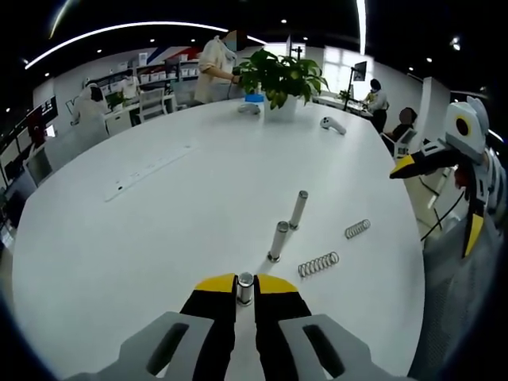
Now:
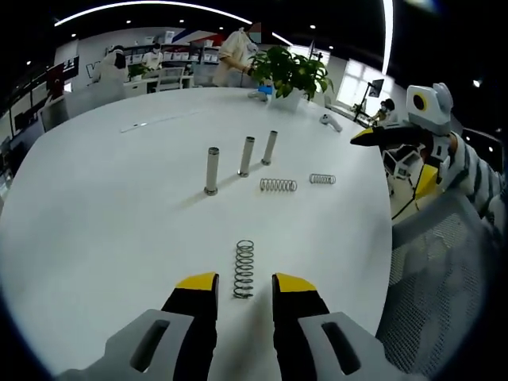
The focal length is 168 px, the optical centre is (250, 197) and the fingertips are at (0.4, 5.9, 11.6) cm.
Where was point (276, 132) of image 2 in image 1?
[306, 194]
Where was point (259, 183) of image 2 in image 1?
[297, 270]
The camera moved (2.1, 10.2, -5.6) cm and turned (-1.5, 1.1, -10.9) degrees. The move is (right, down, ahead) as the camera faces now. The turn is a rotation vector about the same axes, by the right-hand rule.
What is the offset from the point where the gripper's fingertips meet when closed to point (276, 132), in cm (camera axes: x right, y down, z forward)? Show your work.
Match in image 1: (306, 194)
Lens distortion: small
With the camera's turn undone = (306, 194) rotated by (1.5, -1.1, 10.9) degrees = (302, 200)
Shift in y = 200 - 132 = 68 px
Pixels from centre = 200 - 197 = 3 px
Depth = (focal length · move down - pixels from centre · move ahead) / shift = (168 · 10.2 - 3 · (-5.6)) / 68 = (1713.6 - (-16.8)) / 68 = 1730.4 / 68 = 25.4 cm
Right of the camera ≈ 4.3 cm
Down from the camera ≈ -10.4 cm
From the fingertips = (right, down, depth) - fingertips = (4.3, -10.4, 25.4) - (0.4, 5.9, 11.6) = (3.9, -16.3, 13.8) cm
Between the fingers? no
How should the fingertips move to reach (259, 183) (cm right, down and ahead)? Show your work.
Match in image 1: (297, 270)
Lens distortion: small
With the camera's turn undone = (297, 270) rotated by (1.5, -1.1, 10.9) degrees = (279, 272)
Shift in y = 272 - 183 = 89 px
Pixels from centre = 272 - 197 = 75 px
Depth = (focal length · move down - pixels from centre · move ahead) / shift = (168 · 10.2 - 75 · (-5.6)) / 89 = (1713.6 - (-420)) / 89 = 2133.6 / 89 = 24.0 cm
Right of the camera = (x - centre x) · depth / focal length = (259 - 250) · 24.0 / 168 = 1.3 cm
Down from the camera = (y - centre y) · depth / focal length = (183 - 197) · 24.0 / 168 = -2.0 cm
From the fingertips = (right, down, depth) - fingertips = (1.3, -2.0, 24.0) - (0.4, 5.9, 11.6) = (0.9, -7.9, 12.4) cm
Between the fingers? no
